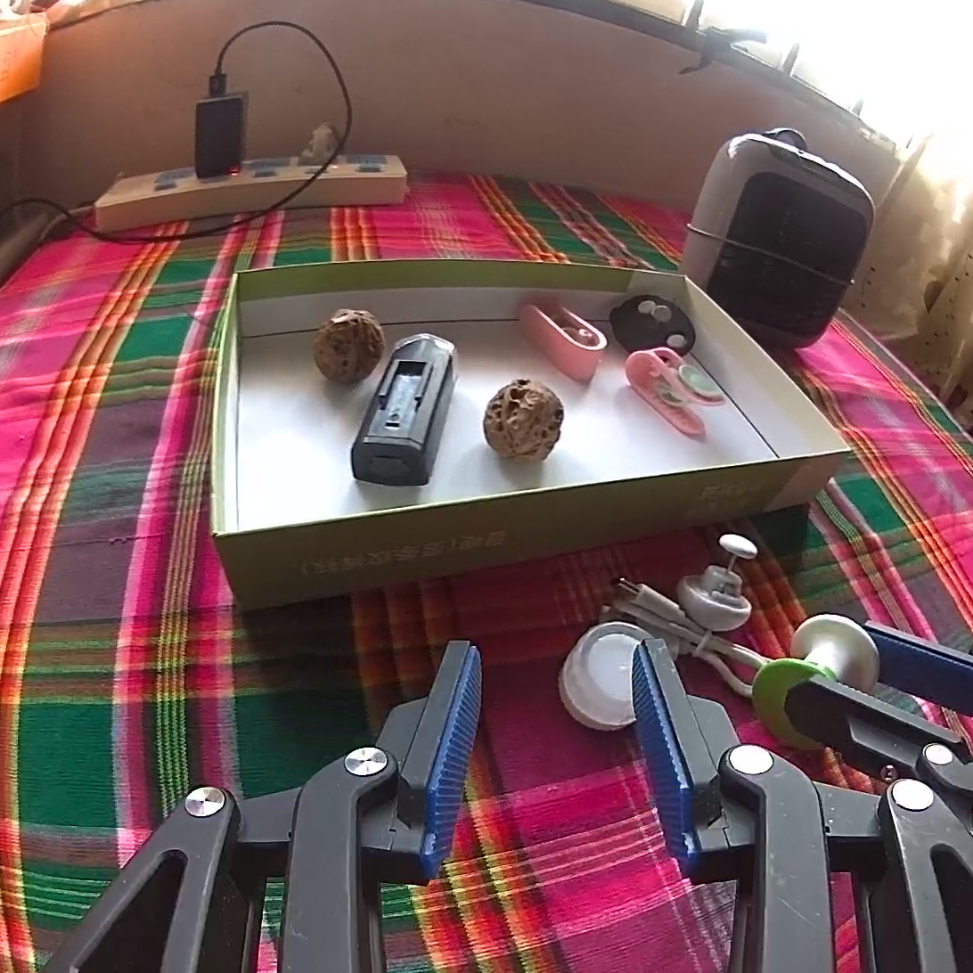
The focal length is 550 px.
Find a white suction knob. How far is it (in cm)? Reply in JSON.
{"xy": [834, 643], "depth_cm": 15.1}
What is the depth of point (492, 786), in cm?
12.9
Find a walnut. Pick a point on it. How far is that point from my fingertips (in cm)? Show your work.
Where the fingertips would meet: pixel (553, 658), depth ≈ 13.1 cm
Walnut: pixel (522, 419), depth ≈ 18.7 cm
Ahead = object depth - fingertip depth = 18.7 - 13.1 = 5.6 cm
Right of the fingertips ≈ -1.1 cm
Down from the fingertips ≈ -6.8 cm
Total distance = √(ahead² + right² + down²) = √(5.6² + (-1.1)² + (-6.8)²) = 8.9 cm
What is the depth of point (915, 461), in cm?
30.8
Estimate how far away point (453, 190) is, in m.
0.422
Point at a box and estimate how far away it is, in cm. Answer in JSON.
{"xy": [299, 531], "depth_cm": 12.3}
